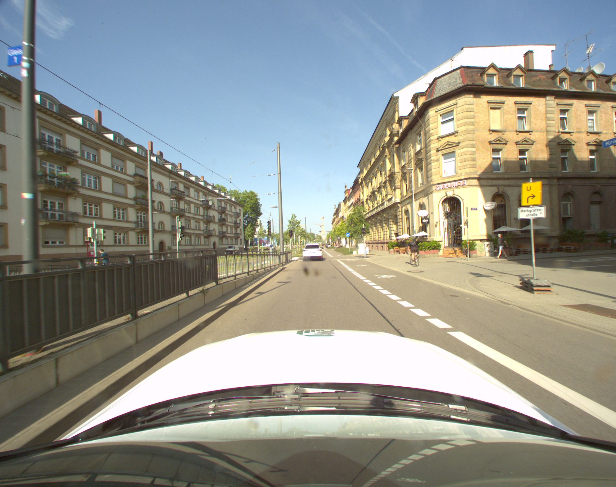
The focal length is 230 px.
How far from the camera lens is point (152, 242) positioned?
116ft

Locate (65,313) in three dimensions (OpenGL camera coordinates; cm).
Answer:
(-273, -78, -255)

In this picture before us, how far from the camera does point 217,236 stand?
57671 mm

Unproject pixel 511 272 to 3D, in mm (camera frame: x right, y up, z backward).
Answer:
(8571, -1281, -9899)

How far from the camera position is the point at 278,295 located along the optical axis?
22.7 feet

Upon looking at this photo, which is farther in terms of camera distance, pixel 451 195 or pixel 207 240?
pixel 207 240

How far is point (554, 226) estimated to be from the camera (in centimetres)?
1914

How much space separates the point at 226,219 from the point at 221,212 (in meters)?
3.91

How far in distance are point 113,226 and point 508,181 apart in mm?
41880

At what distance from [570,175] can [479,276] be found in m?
19.4

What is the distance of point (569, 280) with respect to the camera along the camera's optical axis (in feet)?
24.6

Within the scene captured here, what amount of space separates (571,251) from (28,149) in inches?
1091

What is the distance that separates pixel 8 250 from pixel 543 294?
33.6 metres

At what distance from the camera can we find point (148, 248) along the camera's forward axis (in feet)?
113

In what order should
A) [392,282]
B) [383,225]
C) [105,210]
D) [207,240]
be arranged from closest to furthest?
[392,282] < [105,210] < [383,225] < [207,240]

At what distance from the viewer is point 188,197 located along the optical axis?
45443 millimetres

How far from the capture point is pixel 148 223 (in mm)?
33434

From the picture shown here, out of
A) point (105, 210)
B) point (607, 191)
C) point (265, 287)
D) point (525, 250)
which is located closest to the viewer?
point (265, 287)

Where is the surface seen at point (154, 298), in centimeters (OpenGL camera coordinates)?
(-268, -95, -393)

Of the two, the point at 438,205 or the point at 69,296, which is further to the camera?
the point at 438,205

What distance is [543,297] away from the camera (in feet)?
18.9

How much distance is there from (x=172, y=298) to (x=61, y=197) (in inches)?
1157

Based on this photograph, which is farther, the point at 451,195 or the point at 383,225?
the point at 383,225
